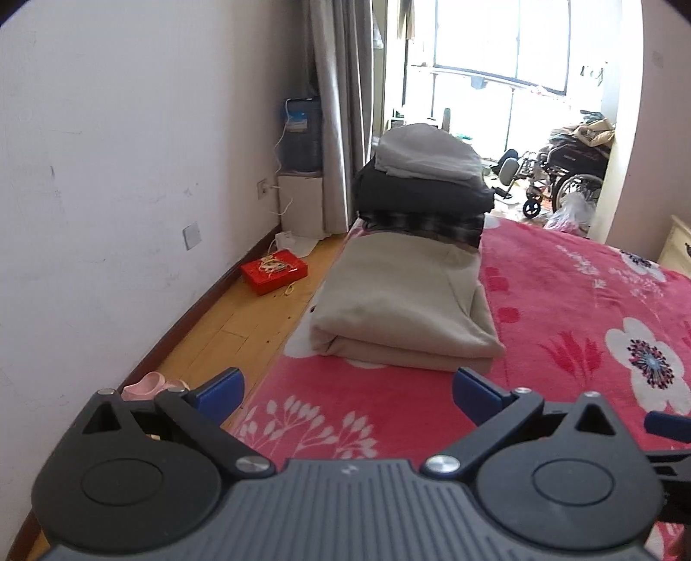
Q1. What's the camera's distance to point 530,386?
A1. It's about 37.7 centimetres away.

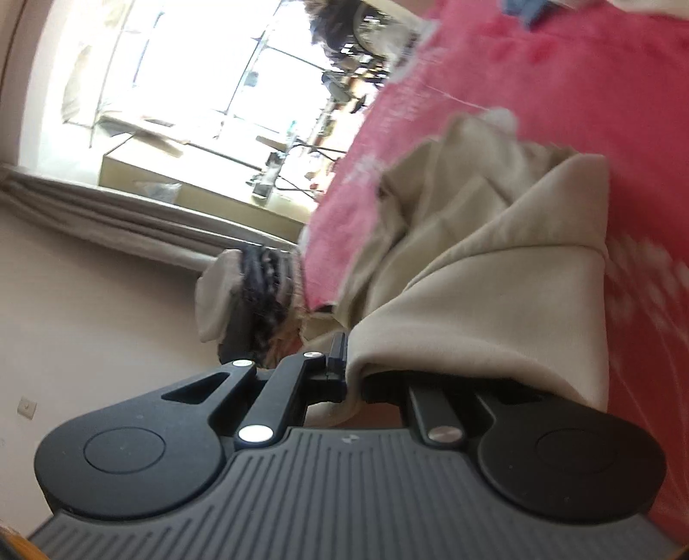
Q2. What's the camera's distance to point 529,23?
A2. It's about 28.3 centimetres away.

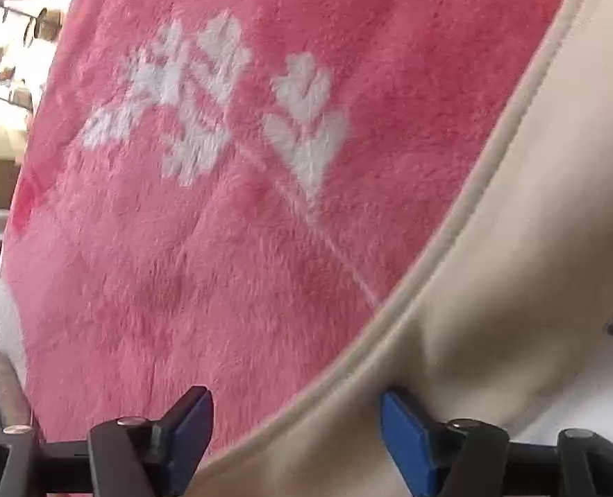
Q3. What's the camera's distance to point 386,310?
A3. It's about 13.8 centimetres away.

